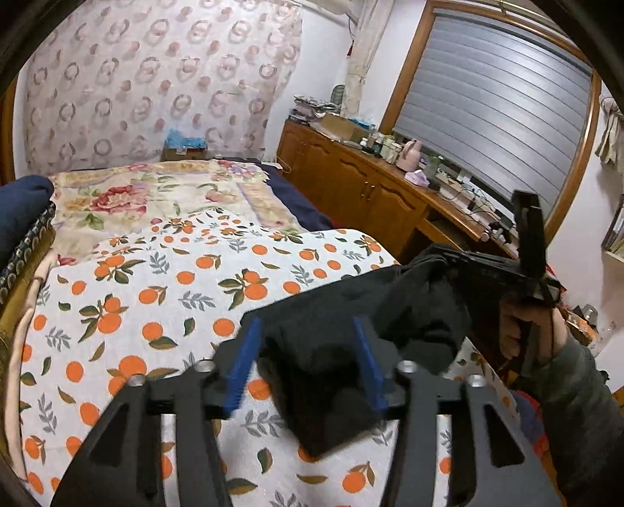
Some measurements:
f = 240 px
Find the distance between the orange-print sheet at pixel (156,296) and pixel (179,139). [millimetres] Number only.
1824
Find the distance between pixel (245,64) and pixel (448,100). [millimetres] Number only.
1592
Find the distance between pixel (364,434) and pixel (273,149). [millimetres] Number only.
2342
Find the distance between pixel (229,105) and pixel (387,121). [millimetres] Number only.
1306
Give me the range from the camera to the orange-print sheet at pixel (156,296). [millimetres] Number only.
217
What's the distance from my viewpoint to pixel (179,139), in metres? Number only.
1.512
